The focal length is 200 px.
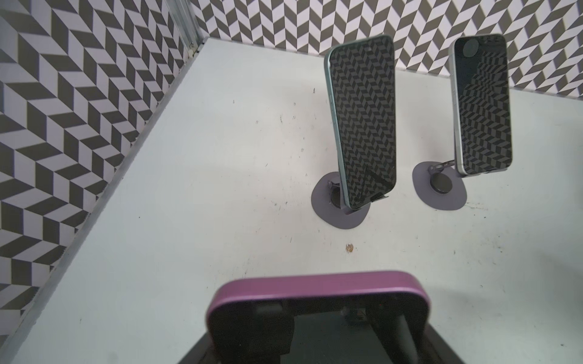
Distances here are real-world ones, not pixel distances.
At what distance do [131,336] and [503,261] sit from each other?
46.0cm

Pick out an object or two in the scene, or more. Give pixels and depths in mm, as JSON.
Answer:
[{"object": "purple-edged phone", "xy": [315, 285], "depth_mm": 64}]

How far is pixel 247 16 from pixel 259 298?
1.793ft

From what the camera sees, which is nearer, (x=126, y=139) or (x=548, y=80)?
(x=126, y=139)

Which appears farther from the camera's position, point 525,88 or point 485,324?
point 525,88

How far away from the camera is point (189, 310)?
0.23 metres

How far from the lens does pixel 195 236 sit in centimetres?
26.4

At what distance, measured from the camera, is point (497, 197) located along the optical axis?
0.32 m

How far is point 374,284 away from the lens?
2.48 inches

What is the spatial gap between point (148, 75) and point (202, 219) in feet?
1.02

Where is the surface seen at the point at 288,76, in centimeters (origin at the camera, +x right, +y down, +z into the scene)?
(-5.1, -23.1, 40.8)

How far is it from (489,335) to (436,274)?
0.265 feet

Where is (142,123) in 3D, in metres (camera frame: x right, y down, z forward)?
(-0.324, -0.133, 0.384)

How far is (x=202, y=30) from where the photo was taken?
464mm

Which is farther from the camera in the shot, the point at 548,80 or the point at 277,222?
the point at 548,80

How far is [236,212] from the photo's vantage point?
11.04 inches

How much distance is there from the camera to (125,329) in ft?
0.71

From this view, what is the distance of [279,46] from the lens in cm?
46.7
